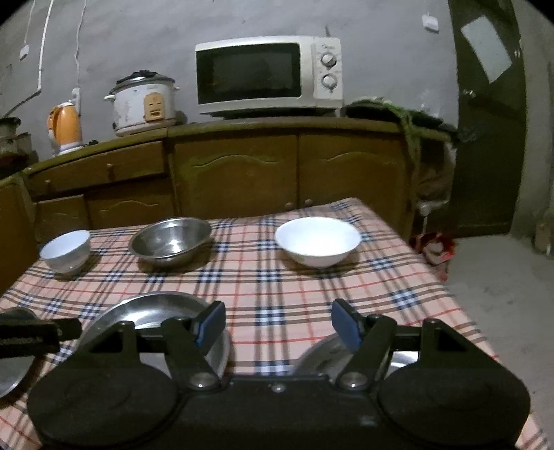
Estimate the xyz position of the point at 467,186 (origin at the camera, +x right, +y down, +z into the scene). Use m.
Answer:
(1.189, -0.359, 1.268)

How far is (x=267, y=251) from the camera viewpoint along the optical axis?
49.7cm

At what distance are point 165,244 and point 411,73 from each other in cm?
133.1

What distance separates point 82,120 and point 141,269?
125.5cm

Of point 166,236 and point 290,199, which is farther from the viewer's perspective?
point 290,199

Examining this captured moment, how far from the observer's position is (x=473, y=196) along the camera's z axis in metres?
1.30

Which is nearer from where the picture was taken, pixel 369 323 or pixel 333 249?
pixel 369 323

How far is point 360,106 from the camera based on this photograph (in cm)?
77.0

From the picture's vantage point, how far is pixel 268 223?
593mm

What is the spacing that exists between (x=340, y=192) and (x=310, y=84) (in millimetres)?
350

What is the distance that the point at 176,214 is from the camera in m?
0.78

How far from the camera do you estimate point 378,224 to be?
0.57 m

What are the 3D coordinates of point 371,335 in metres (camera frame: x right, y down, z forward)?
(0.031, 0.031, 0.078)

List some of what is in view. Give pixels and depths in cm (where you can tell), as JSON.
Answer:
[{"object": "rice cooker", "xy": [143, 100], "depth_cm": 74.2}, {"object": "dark door", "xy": [488, 114]}, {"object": "shallow white bowl", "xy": [317, 240], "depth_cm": 49.4}, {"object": "microwave", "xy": [266, 74], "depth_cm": 66.4}, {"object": "orange kettle", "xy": [65, 126]}]

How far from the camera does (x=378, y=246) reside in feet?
1.59

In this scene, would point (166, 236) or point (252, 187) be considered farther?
point (252, 187)

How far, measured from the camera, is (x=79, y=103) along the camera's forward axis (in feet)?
3.15

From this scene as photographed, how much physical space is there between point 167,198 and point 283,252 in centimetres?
47.6
